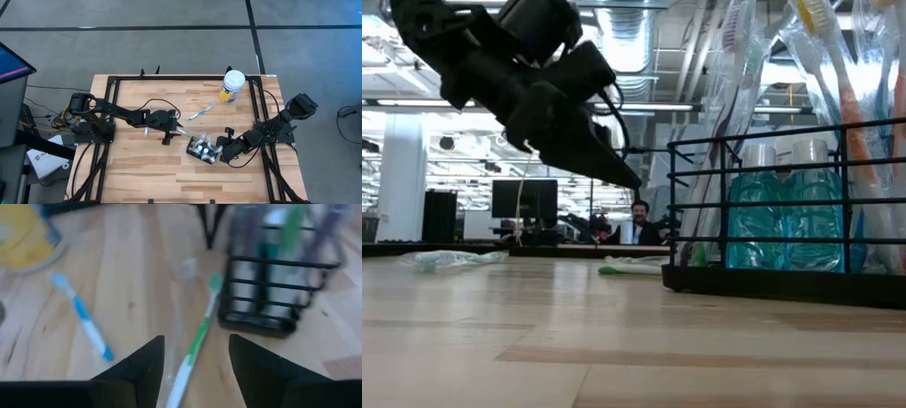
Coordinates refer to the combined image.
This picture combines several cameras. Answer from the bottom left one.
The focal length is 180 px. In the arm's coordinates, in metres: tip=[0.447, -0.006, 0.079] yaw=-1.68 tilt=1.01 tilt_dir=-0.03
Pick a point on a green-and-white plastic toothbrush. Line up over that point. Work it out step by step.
Green-and-white plastic toothbrush: at (197, 340)
Where the gripper would land: (205, 381)
Gap right in the picture ~ -0.006 m
Gap up in the picture ~ 0.044 m
Picture right, in the arm's axes = (cos(yaw), sin(yaw)) = (cos(-1.68), sin(-1.68)) = (-0.109, -0.994)
Picture up, in the arm's axes = (-sin(yaw), cos(yaw)) = (0.994, -0.109)
Move = gap right * picture right + gap up * picture up = -0.006 * (-0.109, -0.994) + 0.044 * (0.994, -0.109) = (0.044, 0.001) m
Target = tip + move = (0.447, -0.006) + (0.044, 0.001) = (0.491, -0.005) m
Length of the move = sqrt(0.044**2 + 0.001**2) = 0.044 m
Lined up already (within 0.02 m)? 0.044 >= 0.02, so no
